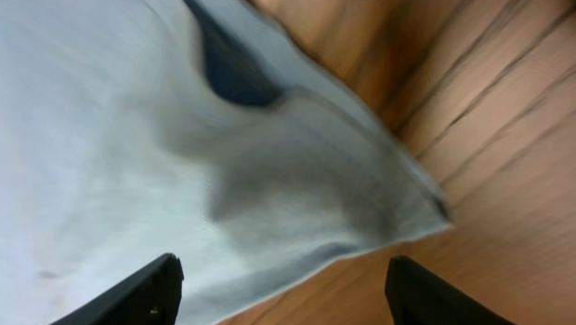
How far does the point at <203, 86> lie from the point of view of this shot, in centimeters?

The camera is 8.5 cm from the point at <203, 86>.

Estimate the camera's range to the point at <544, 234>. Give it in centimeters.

Roughly 9.6 cm from the viewpoint.

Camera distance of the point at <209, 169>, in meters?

It's about 0.104 m away.

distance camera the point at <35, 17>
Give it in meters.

Estimated at 0.080 m.

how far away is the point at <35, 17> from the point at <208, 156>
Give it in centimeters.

Approximately 6.0 cm.

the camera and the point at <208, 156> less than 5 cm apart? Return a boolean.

false

